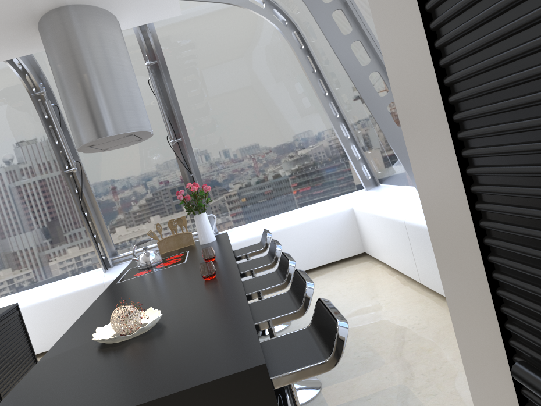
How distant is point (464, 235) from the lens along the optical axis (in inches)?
38.1

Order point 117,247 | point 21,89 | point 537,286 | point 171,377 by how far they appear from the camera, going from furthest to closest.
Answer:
point 117,247
point 21,89
point 171,377
point 537,286

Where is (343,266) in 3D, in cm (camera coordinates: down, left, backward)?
(75, -87, -612)

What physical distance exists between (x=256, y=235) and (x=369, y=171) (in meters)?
1.73

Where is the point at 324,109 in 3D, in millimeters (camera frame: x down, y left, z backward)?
(-1105, -633, -6087)

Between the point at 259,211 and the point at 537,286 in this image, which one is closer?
the point at 537,286

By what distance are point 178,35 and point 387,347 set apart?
12.9 ft

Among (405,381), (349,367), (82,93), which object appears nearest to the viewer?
(405,381)

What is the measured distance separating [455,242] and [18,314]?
176 inches

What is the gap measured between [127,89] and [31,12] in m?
0.81

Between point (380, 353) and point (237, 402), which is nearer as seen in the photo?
point (237, 402)

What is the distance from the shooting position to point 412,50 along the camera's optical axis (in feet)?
3.15

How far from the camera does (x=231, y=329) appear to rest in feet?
6.65

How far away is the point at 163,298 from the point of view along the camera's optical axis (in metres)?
2.97

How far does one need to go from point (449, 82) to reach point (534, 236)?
0.92 feet

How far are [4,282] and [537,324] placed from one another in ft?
21.8

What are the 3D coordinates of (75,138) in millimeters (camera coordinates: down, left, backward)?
(-486, 1473, -3910)

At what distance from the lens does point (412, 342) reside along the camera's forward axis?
348 centimetres

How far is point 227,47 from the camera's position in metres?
5.86

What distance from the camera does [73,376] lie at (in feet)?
6.62

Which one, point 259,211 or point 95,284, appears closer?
point 95,284

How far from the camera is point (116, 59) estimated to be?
12.9ft

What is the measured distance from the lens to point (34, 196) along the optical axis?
601 cm
